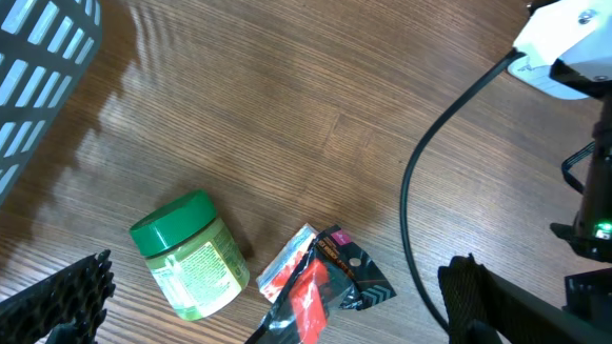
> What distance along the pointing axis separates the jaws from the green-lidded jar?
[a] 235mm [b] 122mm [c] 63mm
[b] 122mm
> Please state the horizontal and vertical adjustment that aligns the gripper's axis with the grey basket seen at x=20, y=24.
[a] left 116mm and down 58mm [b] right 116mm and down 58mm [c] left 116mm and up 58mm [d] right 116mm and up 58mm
[c] left 116mm and up 58mm
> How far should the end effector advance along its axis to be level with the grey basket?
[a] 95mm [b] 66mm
[a] 95mm
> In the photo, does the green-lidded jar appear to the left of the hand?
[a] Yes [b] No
[a] Yes
